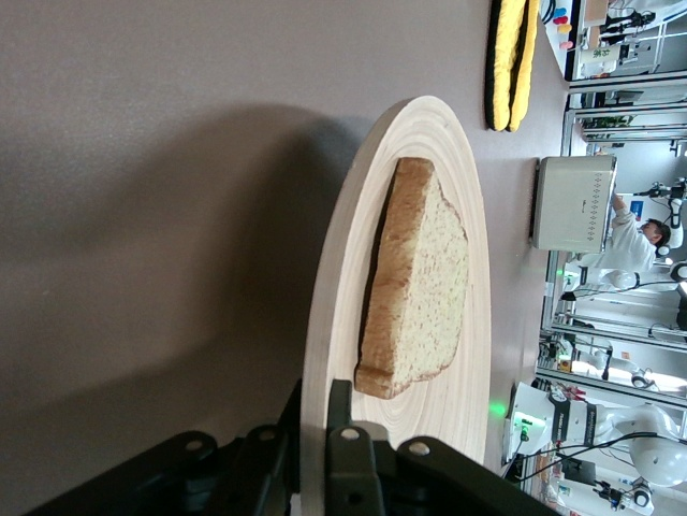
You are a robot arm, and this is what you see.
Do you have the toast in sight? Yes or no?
Yes.
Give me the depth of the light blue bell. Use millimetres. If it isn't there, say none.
none
